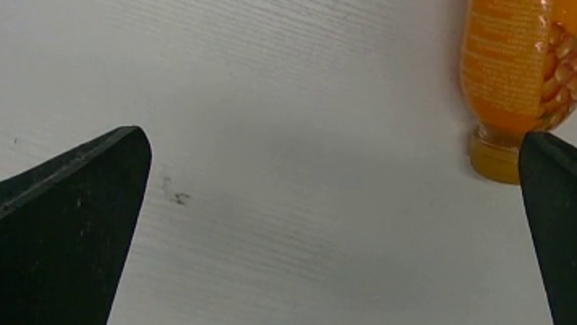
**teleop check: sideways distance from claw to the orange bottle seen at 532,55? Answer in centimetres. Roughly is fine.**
8 to the right

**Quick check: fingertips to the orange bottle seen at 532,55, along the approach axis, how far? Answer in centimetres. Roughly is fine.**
11

